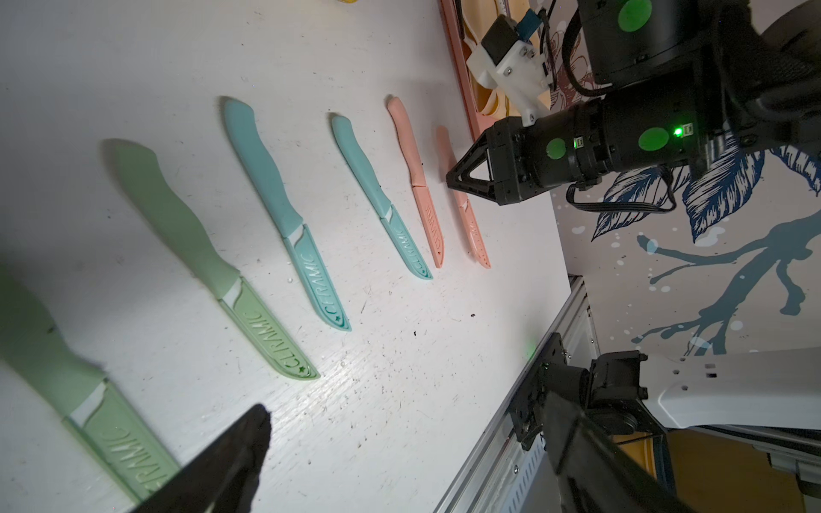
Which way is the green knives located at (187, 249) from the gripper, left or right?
left
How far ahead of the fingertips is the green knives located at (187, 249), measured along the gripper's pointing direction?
about 3.4 inches
